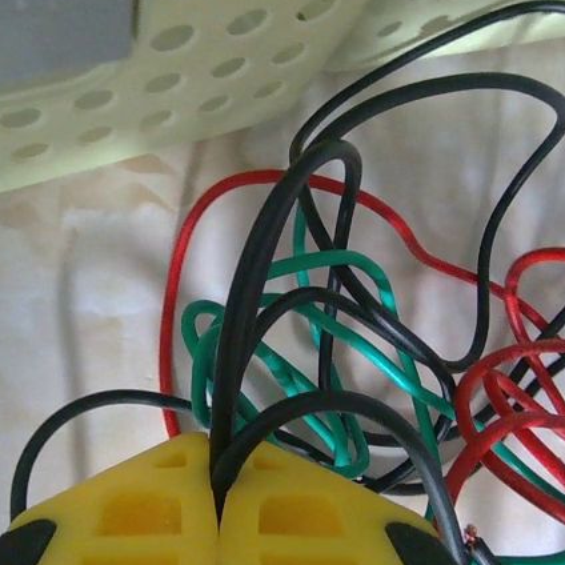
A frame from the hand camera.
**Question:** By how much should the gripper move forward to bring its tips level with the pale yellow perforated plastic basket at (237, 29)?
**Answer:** About 4 cm.

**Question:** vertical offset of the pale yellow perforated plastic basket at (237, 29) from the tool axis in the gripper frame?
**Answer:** Up: 7 cm.

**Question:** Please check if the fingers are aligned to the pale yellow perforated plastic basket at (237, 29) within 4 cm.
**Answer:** No.

